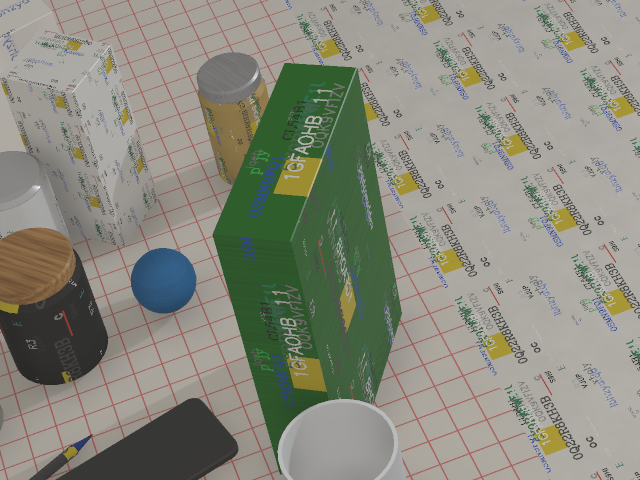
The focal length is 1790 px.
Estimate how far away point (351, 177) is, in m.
1.332
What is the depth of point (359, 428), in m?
1.342
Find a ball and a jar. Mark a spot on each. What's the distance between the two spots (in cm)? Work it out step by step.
Ball: at (163, 280), depth ≈ 152.0 cm
Jar: at (48, 308), depth ≈ 145.0 cm
Offset across the image ≈ 9.0 cm
Depth offset = 152.0 − 145.0 = 7.0 cm
Total distance = √(offset across the image² + depth offset²) = √(9.0² + 7.0²) = 11.4 cm
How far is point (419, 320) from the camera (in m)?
1.510
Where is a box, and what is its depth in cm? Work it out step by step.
Position in the image: (82, 133)
Edges: (46, 31), (111, 243)
Size in pixels = √((111 − 46)² + (243 − 31)²) = 222 px
Real size ≈ 20.4 cm
Depth = focal length × real size ÷ size in pixels = 1790 × 20.4 ÷ 222 = 164.5 cm
